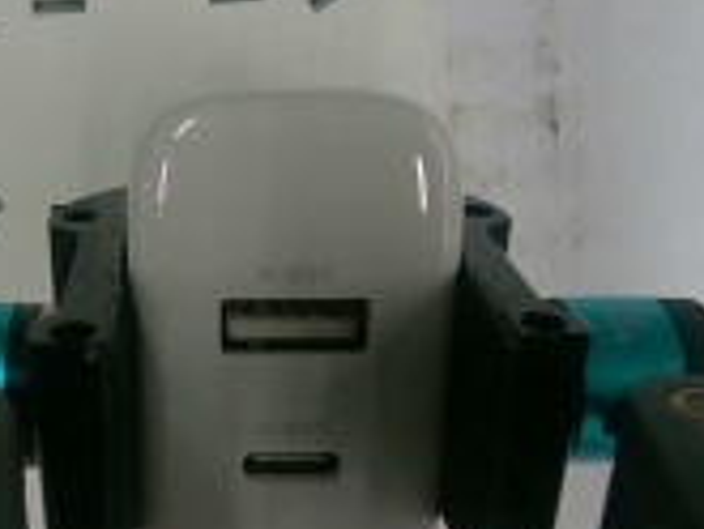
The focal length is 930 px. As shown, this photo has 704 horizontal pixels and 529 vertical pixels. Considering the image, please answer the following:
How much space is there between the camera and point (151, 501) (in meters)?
0.09

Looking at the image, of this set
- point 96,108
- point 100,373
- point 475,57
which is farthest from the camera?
point 475,57

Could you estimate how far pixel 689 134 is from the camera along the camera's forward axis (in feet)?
0.61

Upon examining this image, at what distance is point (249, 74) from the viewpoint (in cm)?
13.6

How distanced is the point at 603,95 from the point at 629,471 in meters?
0.12

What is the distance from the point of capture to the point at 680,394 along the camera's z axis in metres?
0.08

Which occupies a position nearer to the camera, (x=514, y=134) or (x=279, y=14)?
(x=279, y=14)

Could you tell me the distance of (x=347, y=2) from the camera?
0.456 ft

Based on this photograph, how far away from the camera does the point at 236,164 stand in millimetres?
85

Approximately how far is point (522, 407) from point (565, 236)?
107 millimetres

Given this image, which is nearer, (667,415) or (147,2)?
(667,415)

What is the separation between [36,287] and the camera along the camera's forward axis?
13.1 cm

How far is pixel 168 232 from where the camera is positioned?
0.09 m

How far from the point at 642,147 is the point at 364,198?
11.1 centimetres

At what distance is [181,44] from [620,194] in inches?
3.60

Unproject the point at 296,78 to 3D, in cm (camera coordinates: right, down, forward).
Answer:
(-0.9, -2.7, 13.8)

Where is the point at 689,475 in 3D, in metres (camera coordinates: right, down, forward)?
(0.023, 0.015, 0.068)

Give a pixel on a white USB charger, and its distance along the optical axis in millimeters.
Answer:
(283, 211), 86 millimeters
